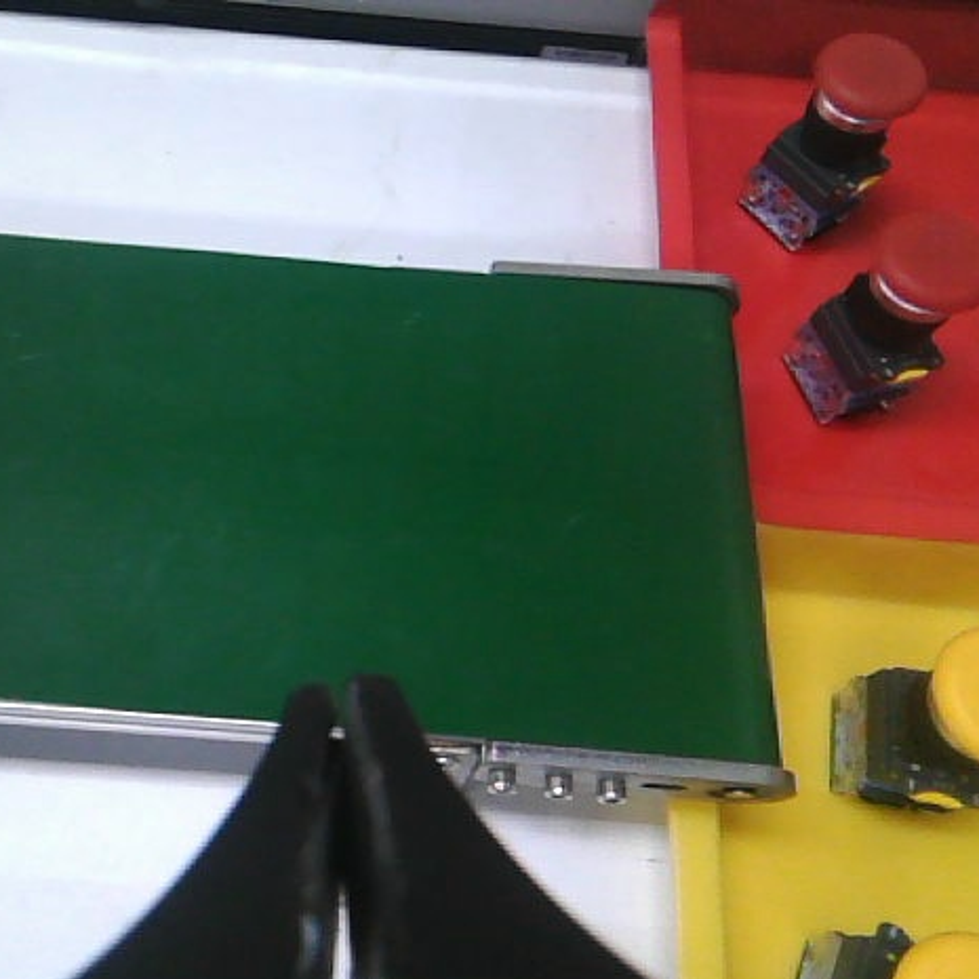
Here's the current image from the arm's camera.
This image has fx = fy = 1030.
Identify which of the red tray at 927,468 and the yellow tray at 773,874 is closer to the gripper's fingertips.

The yellow tray.

Pick the one farther from the gripper's fingertips: the yellow button at 973,683 or the red button at 866,74?

The red button.

